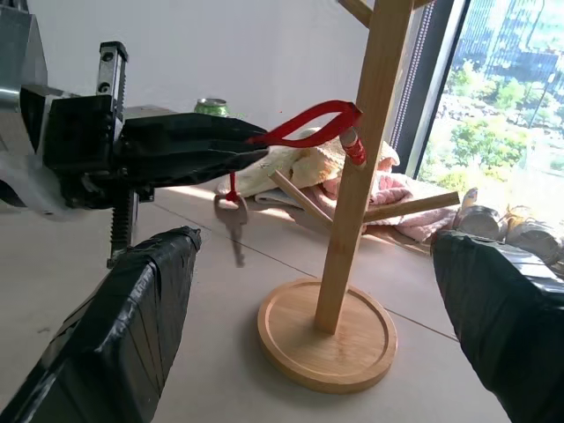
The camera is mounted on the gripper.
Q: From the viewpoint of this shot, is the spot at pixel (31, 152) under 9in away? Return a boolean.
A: true
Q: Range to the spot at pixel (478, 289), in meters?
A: approx. 0.077m
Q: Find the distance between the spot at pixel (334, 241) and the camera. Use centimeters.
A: approx. 25.3cm
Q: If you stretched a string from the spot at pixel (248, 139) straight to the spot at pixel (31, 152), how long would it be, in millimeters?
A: approx. 102mm
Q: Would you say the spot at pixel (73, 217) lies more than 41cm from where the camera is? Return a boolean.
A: false
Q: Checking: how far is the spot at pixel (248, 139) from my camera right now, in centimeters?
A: approx. 18.0cm
